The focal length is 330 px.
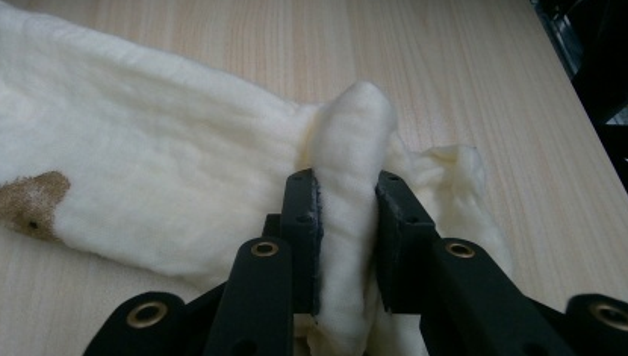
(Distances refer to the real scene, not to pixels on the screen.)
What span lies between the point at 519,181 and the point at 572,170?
2.7 centimetres

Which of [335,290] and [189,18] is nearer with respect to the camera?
[335,290]

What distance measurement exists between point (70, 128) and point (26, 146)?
0.040 ft

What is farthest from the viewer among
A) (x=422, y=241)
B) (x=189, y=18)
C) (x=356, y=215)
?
(x=189, y=18)

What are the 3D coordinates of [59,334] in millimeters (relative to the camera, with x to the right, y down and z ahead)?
(-73, 45, 94)

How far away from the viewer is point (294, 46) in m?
0.152

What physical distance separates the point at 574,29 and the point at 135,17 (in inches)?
57.76

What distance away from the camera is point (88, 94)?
4.34 inches

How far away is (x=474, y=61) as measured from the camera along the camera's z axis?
159 mm

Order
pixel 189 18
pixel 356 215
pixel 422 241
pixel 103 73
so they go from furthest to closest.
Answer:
1. pixel 189 18
2. pixel 103 73
3. pixel 356 215
4. pixel 422 241

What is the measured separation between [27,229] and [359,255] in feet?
0.342

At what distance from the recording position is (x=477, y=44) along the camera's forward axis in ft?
0.540

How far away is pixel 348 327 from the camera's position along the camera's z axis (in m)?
0.084

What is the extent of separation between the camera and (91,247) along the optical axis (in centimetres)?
10.4

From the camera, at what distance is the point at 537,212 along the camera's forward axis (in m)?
0.126

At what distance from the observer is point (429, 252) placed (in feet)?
0.237

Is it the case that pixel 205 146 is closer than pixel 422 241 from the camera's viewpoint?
No

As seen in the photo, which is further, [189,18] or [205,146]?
[189,18]

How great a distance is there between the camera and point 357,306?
86 millimetres

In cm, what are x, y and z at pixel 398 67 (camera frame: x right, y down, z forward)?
(3.9, -5.1, 15.2)

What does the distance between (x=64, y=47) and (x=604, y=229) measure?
214mm

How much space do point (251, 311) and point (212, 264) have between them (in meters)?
0.038

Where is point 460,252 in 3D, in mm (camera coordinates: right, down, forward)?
(32, 16, 71)
